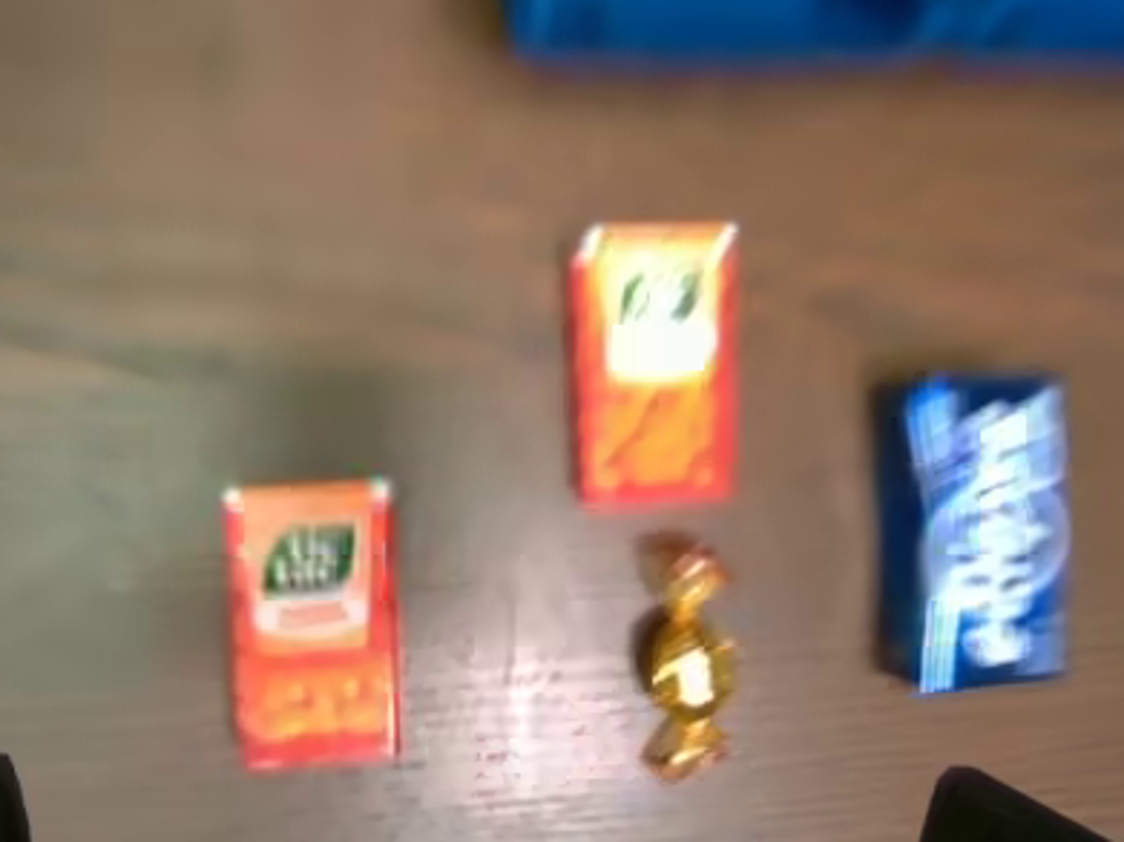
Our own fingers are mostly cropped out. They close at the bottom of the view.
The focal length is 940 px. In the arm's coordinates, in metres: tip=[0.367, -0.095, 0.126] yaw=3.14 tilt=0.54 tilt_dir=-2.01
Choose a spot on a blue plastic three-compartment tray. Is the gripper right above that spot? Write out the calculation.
Blue plastic three-compartment tray: pixel (625, 10)
Going straight down, the gripper lands at: (360, 641)
Gap right in the image ≈ 0.056 m
Gap up in the image ≈ 0.144 m
Image right, in the arm's axes = (cos(yaw), sin(yaw)) = (cos(3.14), sin(3.14)) = (-1.000, 0.002)
Image up, in the arm's axes = (-sin(yaw), cos(yaw)) = (-0.002, -1.000)
Move = gap right * image right + gap up * image up = 0.056 * (-1.000, 0.002) + 0.144 * (-0.002, -1.000) = (-0.056, -0.144) m
New position = tip + move = (0.367, -0.095) + (-0.056, -0.144) = (0.311, -0.239) m
Distance to move = sqrt((-0.056)^2 + (-0.144)^2) = 0.155 m
Lined up (within 0.02 m)? 0.155 >= 0.02, so no
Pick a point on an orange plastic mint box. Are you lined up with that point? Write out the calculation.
Orange plastic mint box: pixel (306, 530)
Going straight down, the gripper lands at: (360, 641)
Gap right in the image ≈ -0.013 m
Gap up in the image ≈ 0.025 m
Image right, in the arm's axes = (cos(yaw), sin(yaw)) = (cos(3.14), sin(3.14)) = (-1.000, 0.002)
Image up, in the arm's axes = (-sin(yaw), cos(yaw)) = (-0.002, -1.000)
Move = gap right * image right + gap up * image up = -0.013 * (-1.000, 0.002) + 0.025 * (-0.002, -1.000) = (0.013, -0.025) m
New position = tip + move = (0.367, -0.095) + (0.013, -0.025) = (0.380, -0.120) m
Distance to move = sqrt(0.013^2 + (-0.025)^2) = 0.028 m
Lined up (within 0.02 m)? 0.028 >= 0.02, so no
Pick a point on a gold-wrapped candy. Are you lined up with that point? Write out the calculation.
Gold-wrapped candy: pixel (688, 665)
Going straight down, the gripper lands at: (360, 641)
Gap right in the image ≈ 0.082 m
Gap up in the image ≈ -0.008 m
Image right, in the arm's axes = (cos(yaw), sin(yaw)) = (cos(3.14), sin(3.14)) = (-1.000, 0.002)
Image up, in the arm's axes = (-sin(yaw), cos(yaw)) = (-0.002, -1.000)
Move = gap right * image right + gap up * image up = 0.082 * (-1.000, 0.002) + (-0.008) * (-0.002, -1.000) = (-0.082, 0.008) m
New position = tip + move = (0.367, -0.095) + (-0.082, 0.008) = (0.285, -0.087) m
Distance to move = sqrt((-0.082)^2 + 0.008^2) = 0.082 m
Lined up (within 0.02 m)? 0.082 >= 0.02, so no
